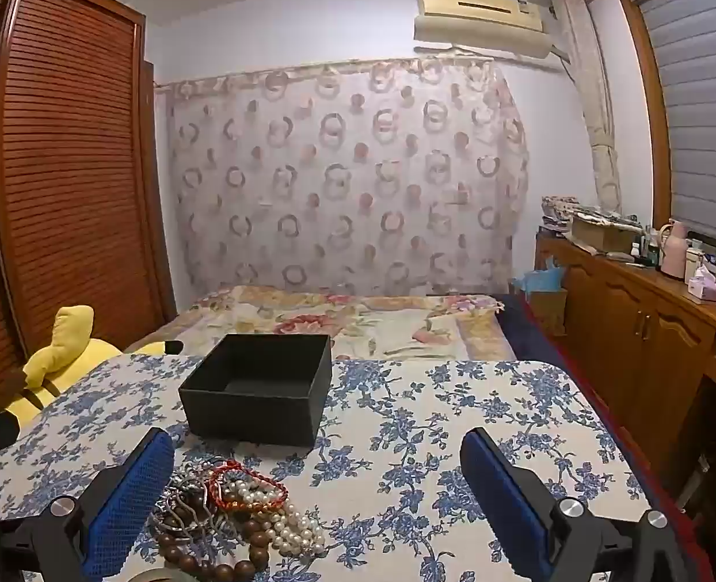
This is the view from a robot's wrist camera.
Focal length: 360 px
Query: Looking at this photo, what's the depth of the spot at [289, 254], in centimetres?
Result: 223 centimetres
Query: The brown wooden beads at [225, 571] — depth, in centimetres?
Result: 16 centimetres
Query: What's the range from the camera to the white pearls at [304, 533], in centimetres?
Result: 20 centimetres
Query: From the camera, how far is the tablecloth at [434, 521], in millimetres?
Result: 214 millimetres
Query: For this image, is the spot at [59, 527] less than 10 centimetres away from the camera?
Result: Yes
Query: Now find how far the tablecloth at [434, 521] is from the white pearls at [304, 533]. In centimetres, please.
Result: 9 centimetres
